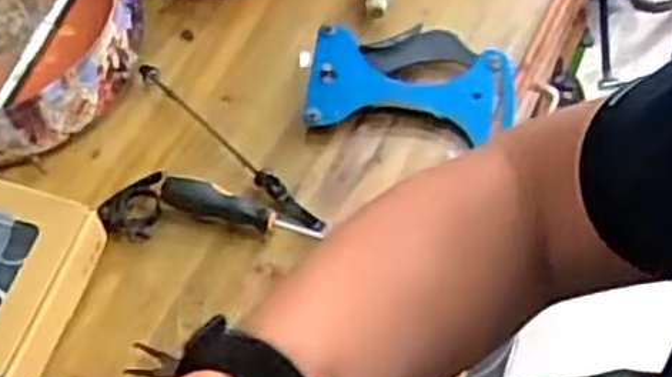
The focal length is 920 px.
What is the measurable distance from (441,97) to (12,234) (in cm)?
42.0

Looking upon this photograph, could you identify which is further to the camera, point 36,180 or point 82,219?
point 36,180

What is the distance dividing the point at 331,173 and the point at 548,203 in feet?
1.557

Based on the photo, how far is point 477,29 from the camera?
95.6 cm

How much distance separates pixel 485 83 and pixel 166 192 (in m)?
0.330

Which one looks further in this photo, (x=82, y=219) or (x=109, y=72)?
(x=109, y=72)

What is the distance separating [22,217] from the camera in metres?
0.759

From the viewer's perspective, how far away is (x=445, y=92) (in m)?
0.905

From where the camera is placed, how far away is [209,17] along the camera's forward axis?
38.76 inches

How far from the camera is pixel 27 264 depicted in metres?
0.745

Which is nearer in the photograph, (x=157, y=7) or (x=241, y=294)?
(x=241, y=294)

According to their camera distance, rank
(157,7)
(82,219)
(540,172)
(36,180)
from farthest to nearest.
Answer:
1. (157,7)
2. (36,180)
3. (82,219)
4. (540,172)

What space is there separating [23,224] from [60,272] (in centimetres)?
5.0

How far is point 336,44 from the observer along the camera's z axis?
915 millimetres

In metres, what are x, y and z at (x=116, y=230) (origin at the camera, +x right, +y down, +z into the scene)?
(-0.196, 0.037, 0.810)

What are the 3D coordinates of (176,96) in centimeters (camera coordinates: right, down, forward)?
(-15.5, -8.9, 88.8)

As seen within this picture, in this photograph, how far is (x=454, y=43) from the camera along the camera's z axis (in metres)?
0.943

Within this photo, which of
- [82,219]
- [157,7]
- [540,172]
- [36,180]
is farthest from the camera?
[157,7]

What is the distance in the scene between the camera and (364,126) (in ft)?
2.951

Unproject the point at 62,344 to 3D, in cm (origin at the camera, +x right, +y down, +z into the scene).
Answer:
(-23.0, 13.1, 75.8)

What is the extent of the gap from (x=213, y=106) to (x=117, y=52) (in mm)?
105

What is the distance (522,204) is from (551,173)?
0.058 ft

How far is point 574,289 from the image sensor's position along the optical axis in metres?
0.418
